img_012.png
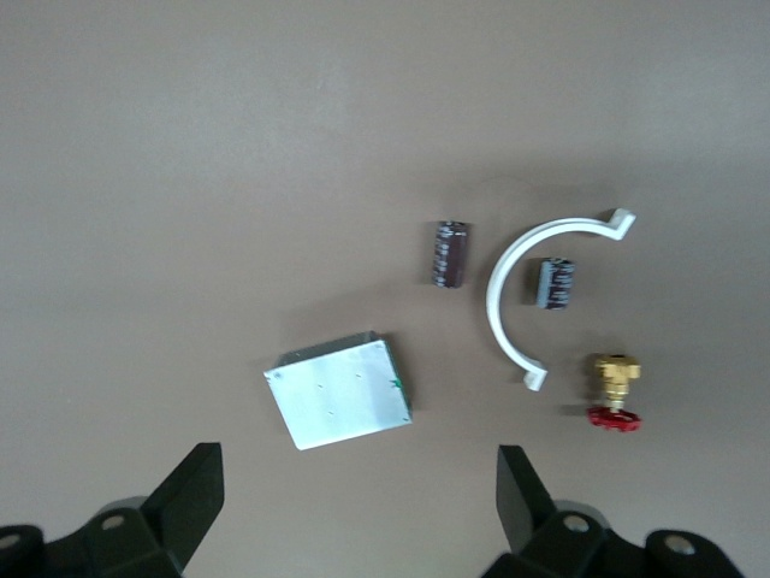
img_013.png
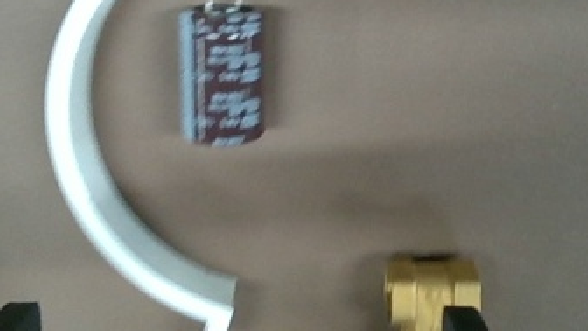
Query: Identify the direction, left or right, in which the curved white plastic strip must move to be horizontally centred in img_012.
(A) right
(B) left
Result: (B) left
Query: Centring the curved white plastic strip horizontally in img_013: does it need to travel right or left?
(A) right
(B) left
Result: (A) right
